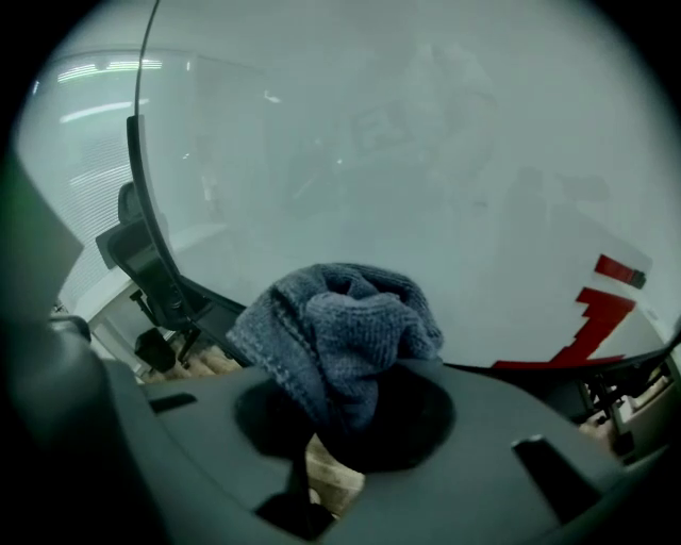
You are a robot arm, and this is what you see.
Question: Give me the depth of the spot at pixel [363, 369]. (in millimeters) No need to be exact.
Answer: 63 mm

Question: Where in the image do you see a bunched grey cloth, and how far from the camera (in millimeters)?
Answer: [338, 325], 61 mm

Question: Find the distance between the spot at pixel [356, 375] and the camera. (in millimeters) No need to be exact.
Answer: 62 mm

